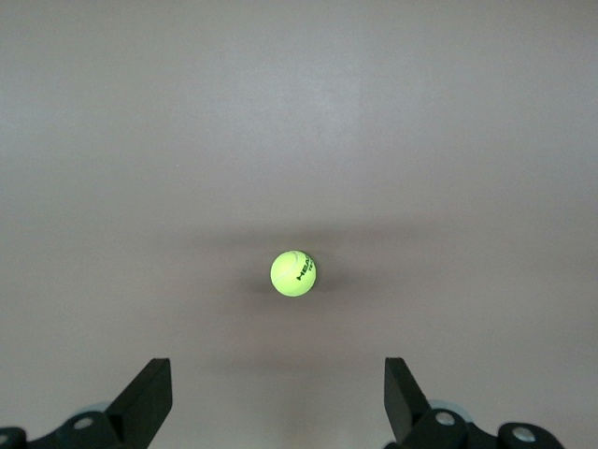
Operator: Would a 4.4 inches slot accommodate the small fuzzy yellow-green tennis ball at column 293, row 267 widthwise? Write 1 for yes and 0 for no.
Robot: 1
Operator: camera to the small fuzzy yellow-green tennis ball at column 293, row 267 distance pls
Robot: Approximately 481 millimetres.
